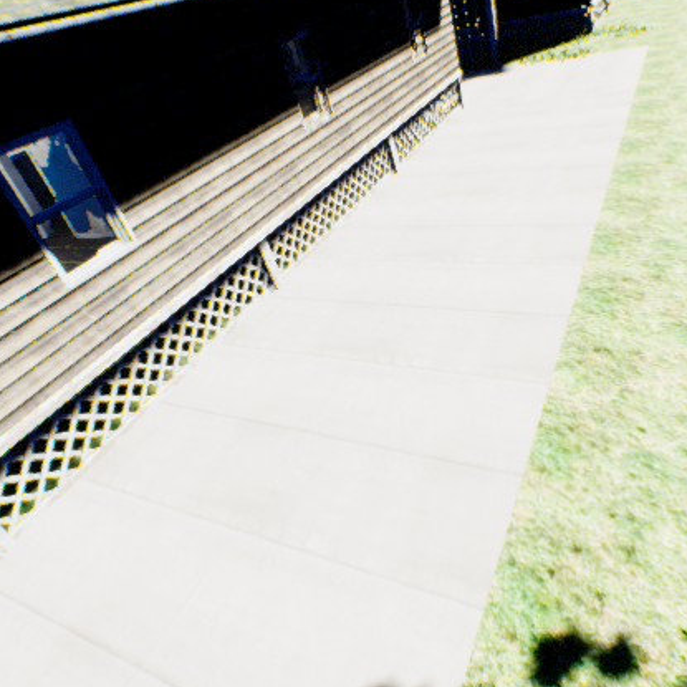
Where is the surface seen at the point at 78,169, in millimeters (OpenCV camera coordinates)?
(-4609, -3133, 9821)

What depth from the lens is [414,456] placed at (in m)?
5.53

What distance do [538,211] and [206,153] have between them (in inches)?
219

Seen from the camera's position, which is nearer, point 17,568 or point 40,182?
point 17,568

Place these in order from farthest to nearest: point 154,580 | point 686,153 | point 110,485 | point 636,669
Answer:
point 686,153
point 110,485
point 154,580
point 636,669

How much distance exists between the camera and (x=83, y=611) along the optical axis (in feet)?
17.7

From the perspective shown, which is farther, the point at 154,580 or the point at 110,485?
the point at 110,485

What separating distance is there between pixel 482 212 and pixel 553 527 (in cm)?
644

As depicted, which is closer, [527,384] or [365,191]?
[527,384]

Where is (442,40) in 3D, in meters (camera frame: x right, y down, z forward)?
(2.78, -8.43, 13.75)

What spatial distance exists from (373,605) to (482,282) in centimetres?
473

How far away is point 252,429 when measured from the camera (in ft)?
21.7

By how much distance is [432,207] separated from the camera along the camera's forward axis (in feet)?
33.5

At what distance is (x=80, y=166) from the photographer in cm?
974

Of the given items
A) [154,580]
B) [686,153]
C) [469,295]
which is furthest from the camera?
[686,153]

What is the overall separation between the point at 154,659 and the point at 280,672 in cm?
113

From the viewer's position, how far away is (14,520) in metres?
6.35

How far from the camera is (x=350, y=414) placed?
6308 millimetres

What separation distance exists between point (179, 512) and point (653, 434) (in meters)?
4.82

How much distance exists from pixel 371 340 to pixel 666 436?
12.5 ft

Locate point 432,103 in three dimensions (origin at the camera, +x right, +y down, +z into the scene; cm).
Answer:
(249, -661, 1377)

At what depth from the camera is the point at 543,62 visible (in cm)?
1763

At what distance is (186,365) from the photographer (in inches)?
316
